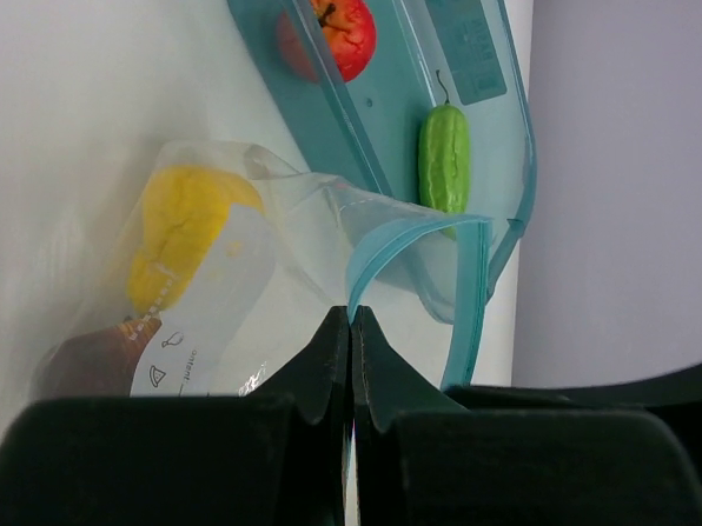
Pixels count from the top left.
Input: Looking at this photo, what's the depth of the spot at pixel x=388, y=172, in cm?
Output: 42.9 centimeters.
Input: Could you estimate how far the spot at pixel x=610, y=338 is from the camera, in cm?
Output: 62.9 centimeters.
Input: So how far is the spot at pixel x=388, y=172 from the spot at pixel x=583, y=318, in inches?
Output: 15.9 inches.
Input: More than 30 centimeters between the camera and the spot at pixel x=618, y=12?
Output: Yes.
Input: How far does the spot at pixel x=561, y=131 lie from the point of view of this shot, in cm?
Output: 67.9 centimeters.
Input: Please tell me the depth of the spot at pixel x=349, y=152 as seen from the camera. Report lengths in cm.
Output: 27.9 centimeters.
